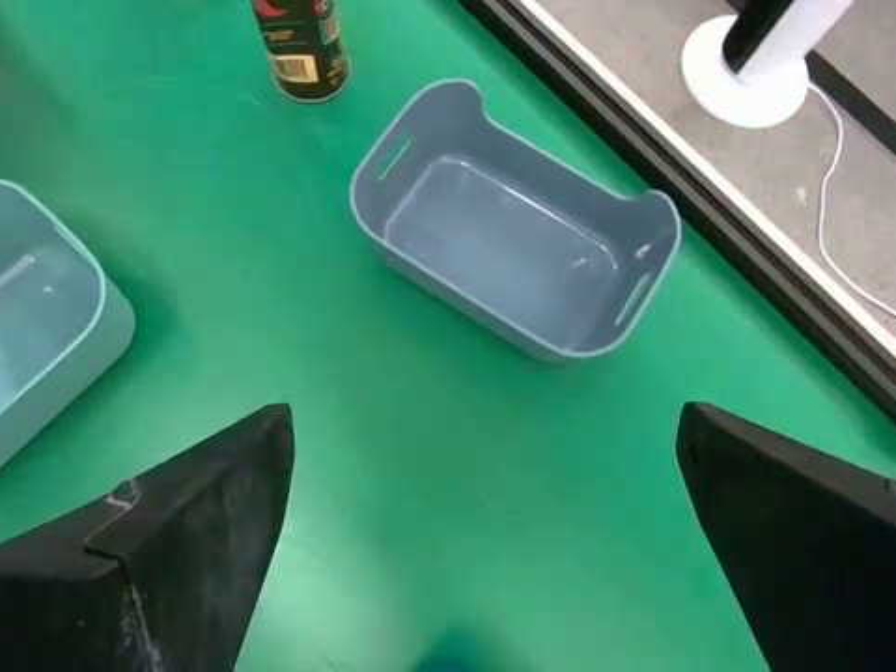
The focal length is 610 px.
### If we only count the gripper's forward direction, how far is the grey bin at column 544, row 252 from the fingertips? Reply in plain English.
Approx. 25.6cm.

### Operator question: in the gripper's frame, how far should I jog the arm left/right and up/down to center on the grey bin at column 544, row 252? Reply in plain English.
To line the gripper up with the grey bin at column 544, row 252 in its own frame, it should move 4.8cm to the right and 2.6cm down.

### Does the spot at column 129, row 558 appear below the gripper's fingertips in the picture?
Yes.

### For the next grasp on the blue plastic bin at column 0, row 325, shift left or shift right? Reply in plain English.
Looks like left.

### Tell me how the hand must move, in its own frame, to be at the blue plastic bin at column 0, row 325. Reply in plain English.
In the end effector's frame, the offset from the fingertips to the blue plastic bin at column 0, row 325 is 25.5cm to the left, 5.6cm down and 21.4cm forward.

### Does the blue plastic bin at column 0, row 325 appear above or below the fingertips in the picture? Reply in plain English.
In the picture, the blue plastic bin at column 0, row 325 is above the fingertips.

